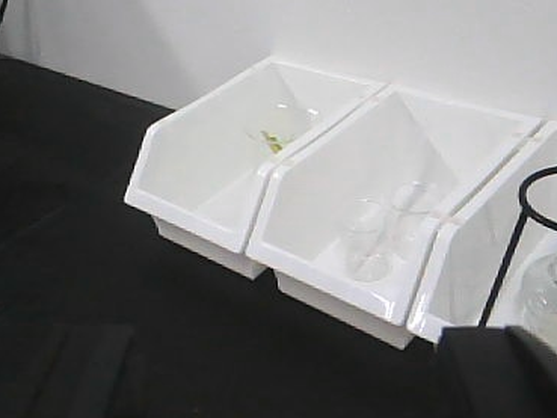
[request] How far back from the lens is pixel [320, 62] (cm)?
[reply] 78.5 centimeters
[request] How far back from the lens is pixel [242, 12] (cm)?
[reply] 82.1 centimeters
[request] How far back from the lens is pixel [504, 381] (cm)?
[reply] 9.7 centimeters
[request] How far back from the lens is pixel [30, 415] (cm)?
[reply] 9.4 centimeters
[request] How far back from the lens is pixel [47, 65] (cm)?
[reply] 114.7 centimeters
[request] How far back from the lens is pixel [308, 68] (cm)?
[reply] 79.3 centimeters
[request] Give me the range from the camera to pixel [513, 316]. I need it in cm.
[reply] 58.3 centimeters
